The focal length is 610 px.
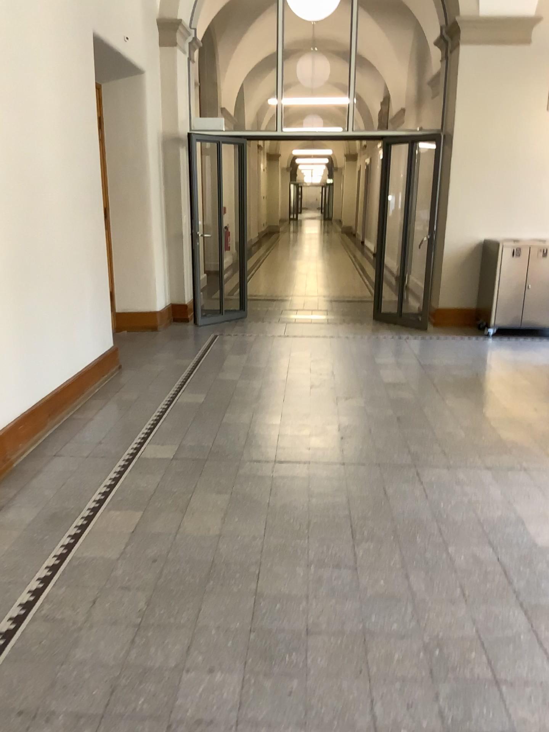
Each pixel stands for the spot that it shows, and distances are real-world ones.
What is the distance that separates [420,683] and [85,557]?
4.67ft

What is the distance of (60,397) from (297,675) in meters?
2.77

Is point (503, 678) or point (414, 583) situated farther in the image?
point (414, 583)

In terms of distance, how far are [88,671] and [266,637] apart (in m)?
0.59

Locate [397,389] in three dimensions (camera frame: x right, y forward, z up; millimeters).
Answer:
(966, 4754, -241)

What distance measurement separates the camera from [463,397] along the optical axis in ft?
15.0

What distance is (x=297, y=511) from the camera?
116 inches

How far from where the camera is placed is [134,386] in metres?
4.81

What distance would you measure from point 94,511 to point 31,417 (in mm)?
1054

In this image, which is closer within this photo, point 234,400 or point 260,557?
point 260,557

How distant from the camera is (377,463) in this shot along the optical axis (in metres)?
3.48

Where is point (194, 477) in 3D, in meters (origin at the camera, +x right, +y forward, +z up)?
(-0.43, 3.31, -0.65)

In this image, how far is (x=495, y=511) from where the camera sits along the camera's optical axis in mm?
2947

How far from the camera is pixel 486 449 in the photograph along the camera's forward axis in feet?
12.1

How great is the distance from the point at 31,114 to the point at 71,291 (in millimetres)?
1191

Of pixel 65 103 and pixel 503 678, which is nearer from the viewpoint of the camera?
pixel 503 678

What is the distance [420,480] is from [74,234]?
2.90m

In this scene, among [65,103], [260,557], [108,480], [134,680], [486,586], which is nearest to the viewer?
[134,680]

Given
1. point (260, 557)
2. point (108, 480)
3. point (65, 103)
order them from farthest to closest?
point (65, 103) > point (108, 480) > point (260, 557)

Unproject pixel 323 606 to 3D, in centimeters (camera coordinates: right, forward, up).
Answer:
(19, 228, -93)

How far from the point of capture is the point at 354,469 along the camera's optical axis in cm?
341

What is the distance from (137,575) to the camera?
2.47 metres

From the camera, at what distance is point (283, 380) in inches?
195
